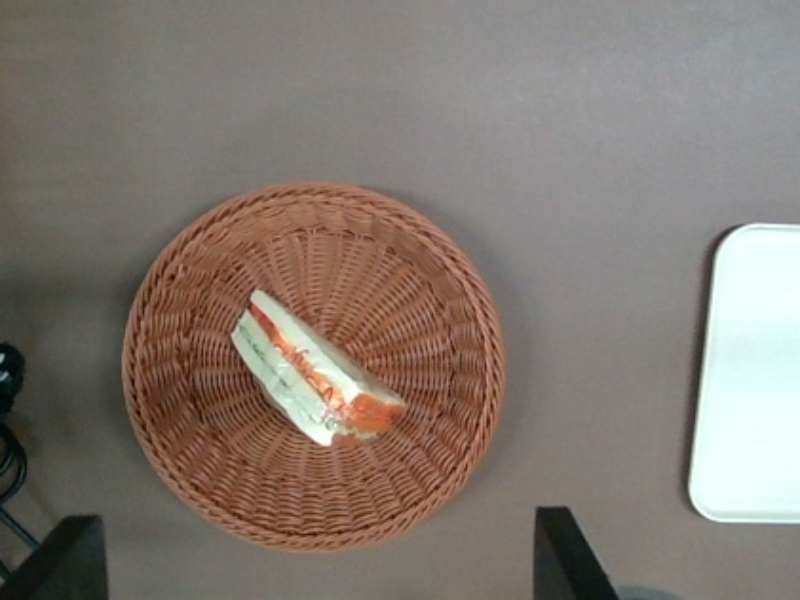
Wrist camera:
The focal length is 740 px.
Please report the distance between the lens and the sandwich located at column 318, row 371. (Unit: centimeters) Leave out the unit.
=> 51.6
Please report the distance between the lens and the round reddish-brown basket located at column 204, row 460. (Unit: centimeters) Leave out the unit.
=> 59.8
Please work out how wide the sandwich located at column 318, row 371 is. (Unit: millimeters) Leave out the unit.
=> 59
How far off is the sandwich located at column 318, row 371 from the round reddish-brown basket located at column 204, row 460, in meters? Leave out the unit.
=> 0.157
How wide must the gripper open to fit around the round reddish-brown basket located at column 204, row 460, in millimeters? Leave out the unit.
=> 293
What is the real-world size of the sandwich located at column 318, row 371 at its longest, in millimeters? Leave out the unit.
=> 139
